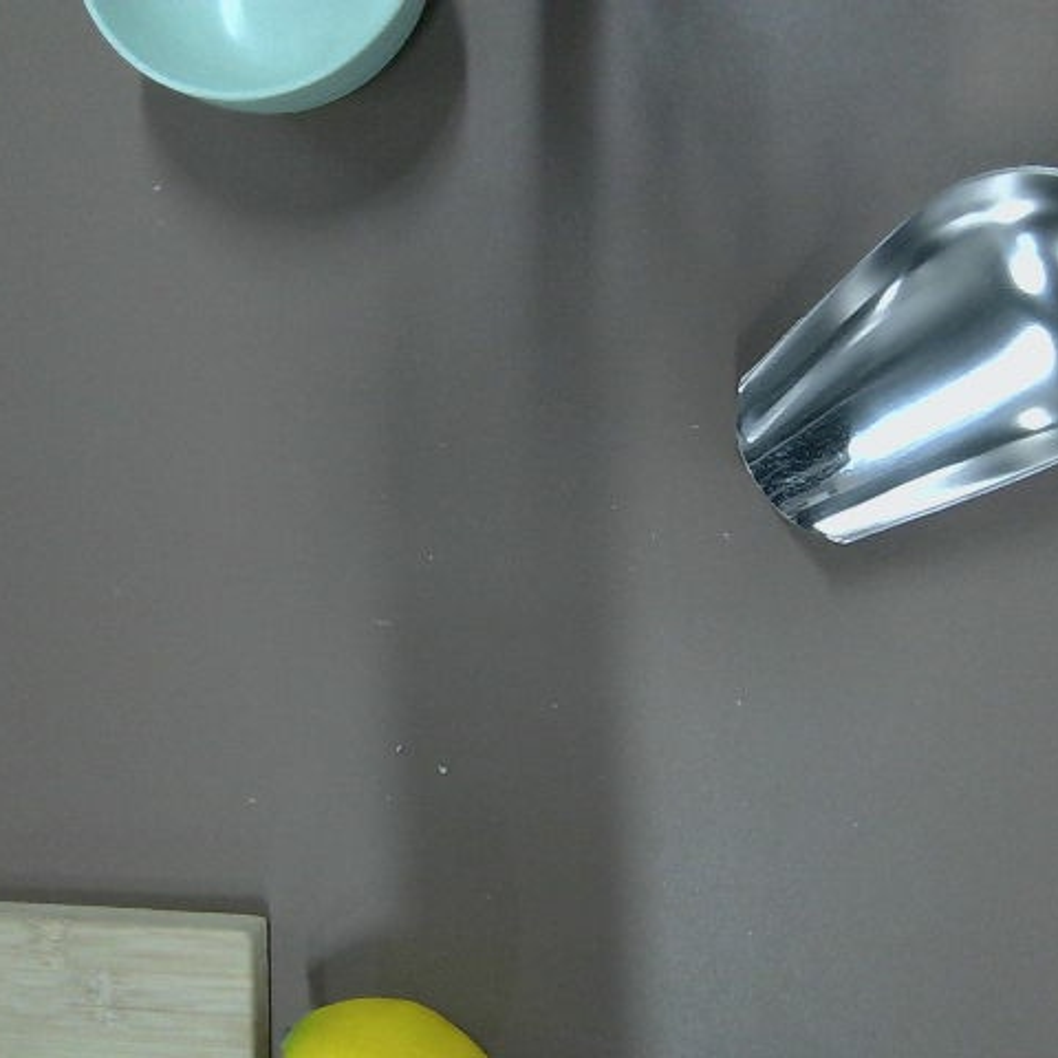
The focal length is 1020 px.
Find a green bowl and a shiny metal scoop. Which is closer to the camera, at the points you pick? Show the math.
Green bowl: pixel (270, 56), depth: about 40.2 cm
Shiny metal scoop: pixel (1003, 331), depth: about 34.6 cm
Compare the depths: 34.6 < 40.2
Answer: shiny metal scoop
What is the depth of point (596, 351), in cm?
39.3
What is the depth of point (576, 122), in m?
0.395
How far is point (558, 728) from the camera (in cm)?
39.4
